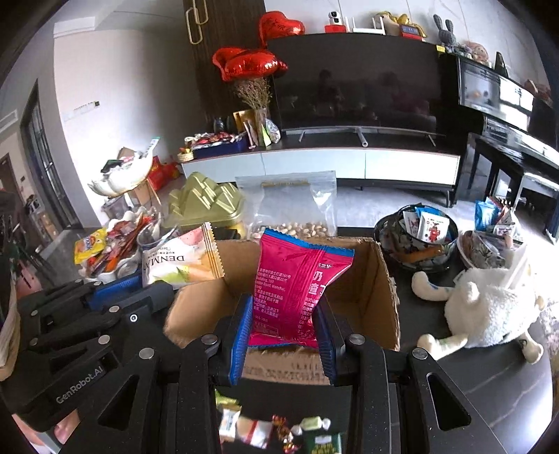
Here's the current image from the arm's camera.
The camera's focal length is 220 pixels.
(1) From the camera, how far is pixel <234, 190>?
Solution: 469 mm.
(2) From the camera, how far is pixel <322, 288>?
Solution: 108 mm.
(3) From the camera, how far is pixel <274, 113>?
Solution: 1329 mm.
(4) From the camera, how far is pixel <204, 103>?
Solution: 1437 mm.
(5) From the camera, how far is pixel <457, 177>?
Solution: 1030 mm.
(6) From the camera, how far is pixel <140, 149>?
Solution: 2010 mm.
